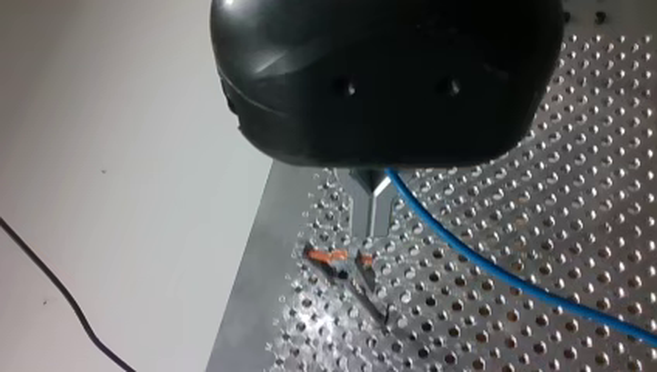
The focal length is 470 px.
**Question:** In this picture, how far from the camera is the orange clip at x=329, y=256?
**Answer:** 15.9 in.

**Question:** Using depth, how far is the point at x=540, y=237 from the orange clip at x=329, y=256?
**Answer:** 6.7 in.

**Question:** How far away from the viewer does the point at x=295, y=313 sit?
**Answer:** 15.6 in.

